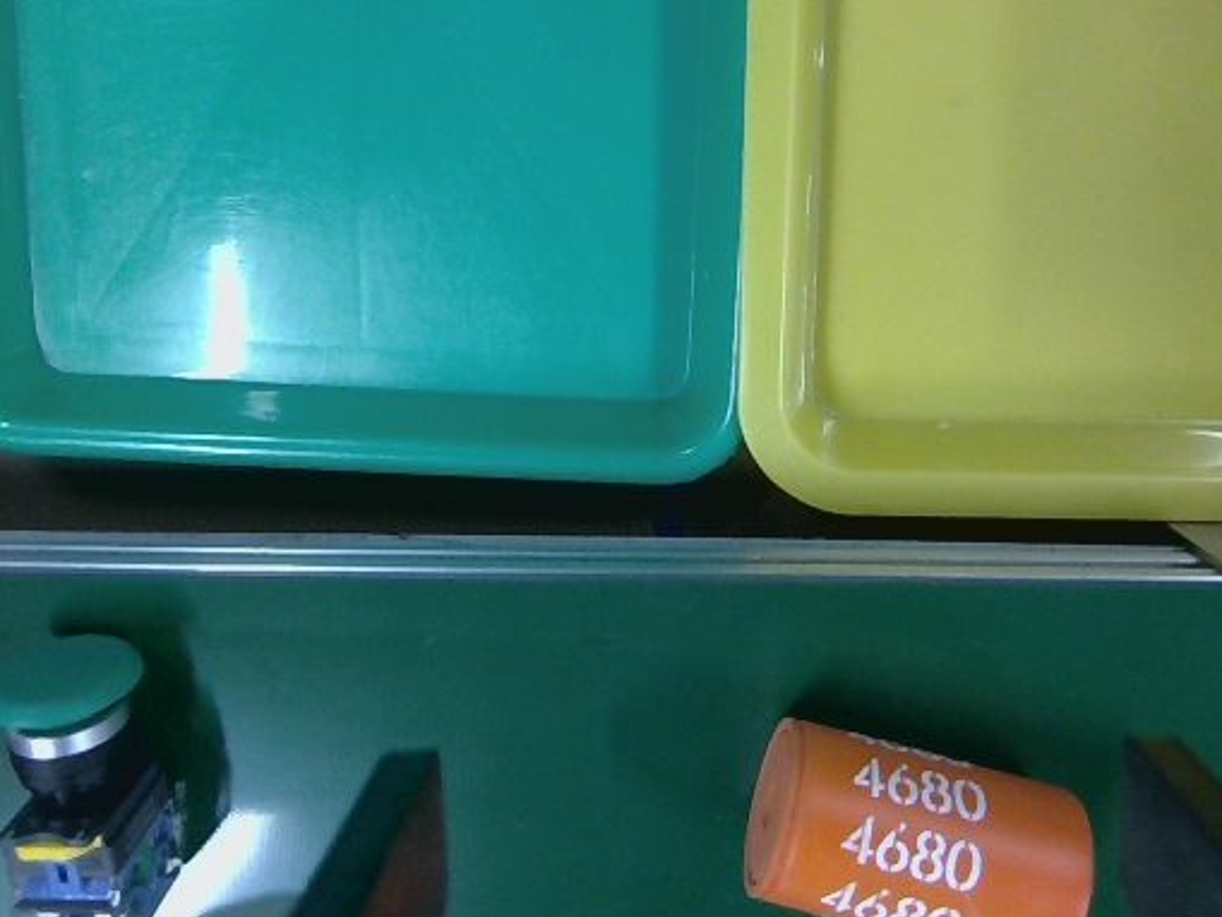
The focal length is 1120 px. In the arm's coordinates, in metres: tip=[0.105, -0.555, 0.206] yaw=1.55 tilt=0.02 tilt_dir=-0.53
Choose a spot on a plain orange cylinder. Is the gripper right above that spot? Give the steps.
Plain orange cylinder: pixel (882, 836)
Spot straight below the gripper: (737, 462)
Offset right in the image ≈ 0.034 m
Offset up in the image ≈ -0.077 m
Image right, in the arm's axes = (cos(yaw), sin(yaw)) = (cos(1.55), sin(1.55)) = (0.021, 1.000)
Image up, in the arm's axes = (-sin(yaw), cos(yaw)) = (-1.000, 0.021)
Move = offset right × image right + offset up × image up = 0.034 × (0.021, 1.000) + (-0.077) × (-1.000, 0.021) = (0.078, 0.032) m
New position = tip + move = (0.105, -0.555) + (0.078, 0.032) = (0.183, -0.523) m
Distance to move = √(0.078² + 0.032²) = 0.084 m
Lined up (within 0.02 m)? 0.084 ≥ 0.02, so no
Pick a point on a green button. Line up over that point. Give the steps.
Green button: pixel (54, 685)
Spot straight below the gripper: (737, 462)
Offset right in the image ≈ -0.181 m
Offset up in the image ≈ -0.040 m
Image right, in the arm's axes = (cos(yaw), sin(yaw)) = (cos(1.55), sin(1.55)) = (0.021, 1.000)
Image up, in the arm's axes = (-sin(yaw), cos(yaw)) = (-1.000, 0.021)
Move = offset right × image right + offset up × image up = -0.181 × (0.021, 1.000) + (-0.040) × (-1.000, 0.021) = (0.036, -0.182) m
New position = tip + move = (0.105, -0.555) + (0.036, -0.182) = (0.141, -0.737) m
Distance to move = √(0.036² + (-0.182)²) = 0.186 m
Lined up to begin with (within 0.02 m)? 0.186 ≥ 0.02, so no
